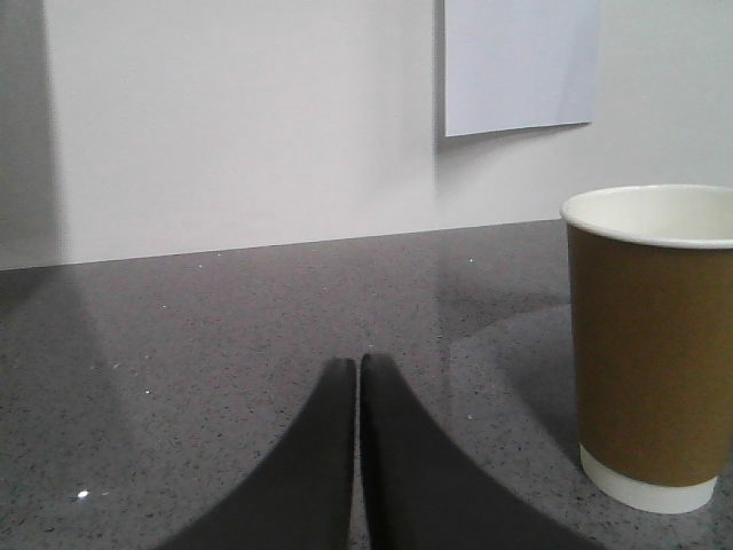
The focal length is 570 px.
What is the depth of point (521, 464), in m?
0.28
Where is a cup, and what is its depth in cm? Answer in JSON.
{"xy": [653, 345], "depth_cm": 22.7}
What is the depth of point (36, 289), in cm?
55.3
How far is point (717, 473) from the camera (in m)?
0.25
